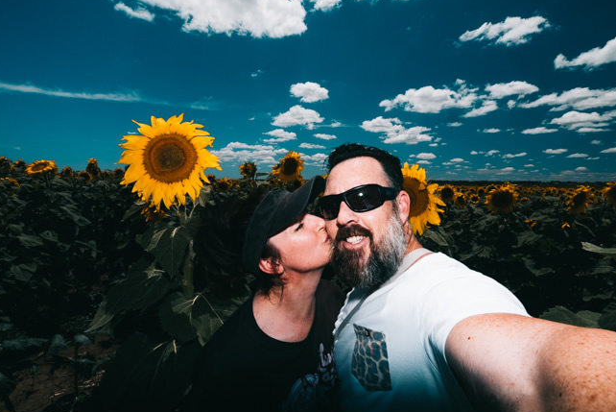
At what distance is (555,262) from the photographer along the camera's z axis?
5.48m

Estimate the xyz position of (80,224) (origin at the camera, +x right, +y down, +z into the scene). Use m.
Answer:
(-5.77, 0.46, 6.96)

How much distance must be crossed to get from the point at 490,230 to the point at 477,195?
21.9ft

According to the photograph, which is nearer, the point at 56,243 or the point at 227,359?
the point at 227,359

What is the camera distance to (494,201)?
7480 millimetres

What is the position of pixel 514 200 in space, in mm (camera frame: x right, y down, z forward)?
(5754, -160, 7367)

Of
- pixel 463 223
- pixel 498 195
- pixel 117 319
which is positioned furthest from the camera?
pixel 463 223

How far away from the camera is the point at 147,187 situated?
8.92ft

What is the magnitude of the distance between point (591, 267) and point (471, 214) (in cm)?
643

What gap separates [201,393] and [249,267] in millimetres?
851

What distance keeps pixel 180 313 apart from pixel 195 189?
3.67 feet

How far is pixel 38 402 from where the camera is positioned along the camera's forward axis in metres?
3.80

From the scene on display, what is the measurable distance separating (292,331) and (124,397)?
4.45 ft

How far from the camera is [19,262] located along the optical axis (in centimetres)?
526

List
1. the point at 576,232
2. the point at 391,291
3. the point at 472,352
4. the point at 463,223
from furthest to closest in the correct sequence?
the point at 463,223
the point at 576,232
the point at 391,291
the point at 472,352

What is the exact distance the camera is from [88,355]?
3435 mm

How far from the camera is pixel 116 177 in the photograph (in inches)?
523

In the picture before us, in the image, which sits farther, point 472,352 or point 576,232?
point 576,232

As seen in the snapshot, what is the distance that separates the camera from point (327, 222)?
7.53 ft

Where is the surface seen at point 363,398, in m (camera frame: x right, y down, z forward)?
(0.29, 1.02, 1.43)

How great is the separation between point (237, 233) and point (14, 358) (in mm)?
5250

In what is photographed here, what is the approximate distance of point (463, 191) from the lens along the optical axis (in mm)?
15132

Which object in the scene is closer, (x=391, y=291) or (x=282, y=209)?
(x=391, y=291)
